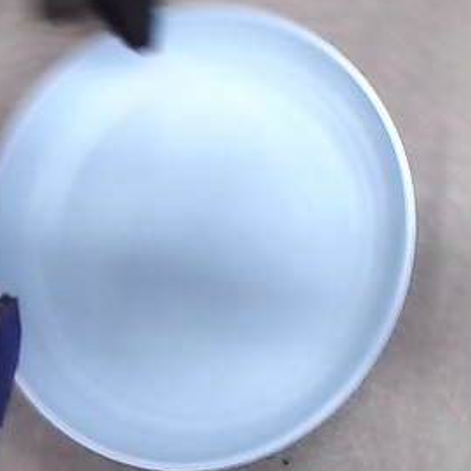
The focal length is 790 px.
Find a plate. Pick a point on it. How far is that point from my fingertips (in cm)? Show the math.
Where the fingertips would meet: pixel (278, 317), depth: about 13.3 cm
Plate: pixel (199, 212), depth: about 36.6 cm
Forward = object depth - fingertip depth = 36.6 - 13.3 = 23.3 cm
Right of the fingertips: about -3.7 cm
Down from the fingertips: about -0.1 cm
Distance = sqrt(forward^2 + right^2 + down^2) = sqrt(23.3^2 + (-3.7)^2 + (-0.1)^2) = 23.6 cm
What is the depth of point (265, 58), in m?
0.36
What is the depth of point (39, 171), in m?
0.39
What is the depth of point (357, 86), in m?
0.34
